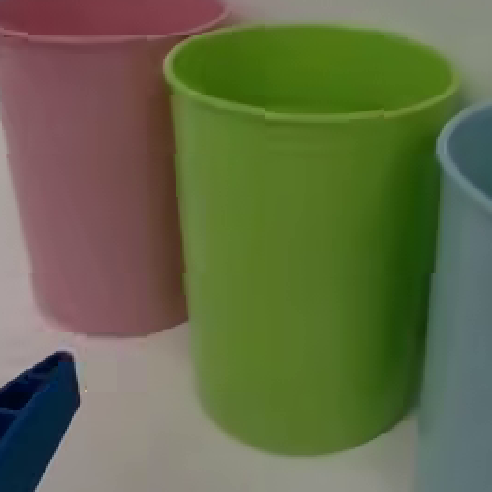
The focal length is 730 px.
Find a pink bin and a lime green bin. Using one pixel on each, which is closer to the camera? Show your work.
Pink bin: pixel (84, 99), depth: about 43.1 cm
Lime green bin: pixel (309, 197), depth: about 35.2 cm
Depths: 35.2 < 43.1
Closer: lime green bin
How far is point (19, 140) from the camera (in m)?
0.463
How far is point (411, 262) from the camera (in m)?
0.399
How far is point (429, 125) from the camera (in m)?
0.358
